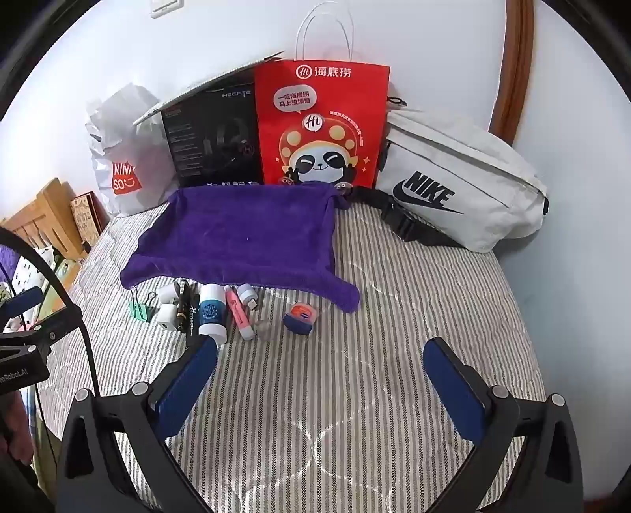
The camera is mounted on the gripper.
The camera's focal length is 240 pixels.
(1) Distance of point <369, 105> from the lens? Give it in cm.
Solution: Depth: 34.8 cm.
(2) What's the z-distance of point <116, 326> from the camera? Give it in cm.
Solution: 27.8 cm, roughly.
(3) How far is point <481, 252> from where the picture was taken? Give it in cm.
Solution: 39.0 cm from the camera.
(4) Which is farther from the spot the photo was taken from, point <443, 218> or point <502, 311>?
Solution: Looks like point <443, 218>.
